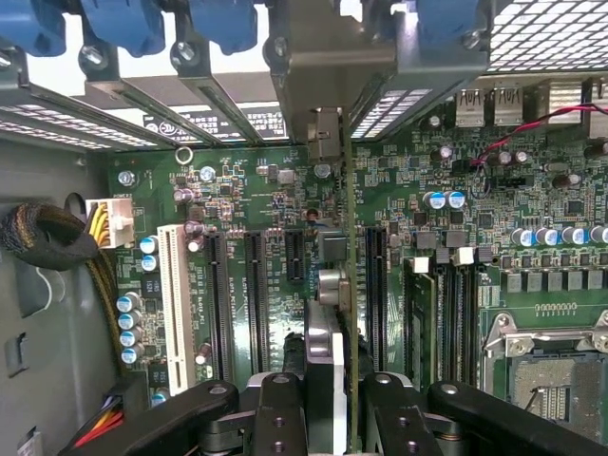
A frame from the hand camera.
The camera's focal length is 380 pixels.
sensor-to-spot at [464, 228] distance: 19.2 centimetres.
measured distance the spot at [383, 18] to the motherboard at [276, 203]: 12.1 centimetres.
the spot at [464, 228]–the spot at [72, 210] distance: 19.3 centimetres.
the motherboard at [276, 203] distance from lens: 19.2 centimetres.
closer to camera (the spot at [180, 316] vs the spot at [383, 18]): The spot at [383, 18].
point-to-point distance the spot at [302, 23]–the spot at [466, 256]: 13.6 centimetres.
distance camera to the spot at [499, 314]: 19.5 centimetres.
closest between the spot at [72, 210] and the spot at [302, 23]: The spot at [302, 23].
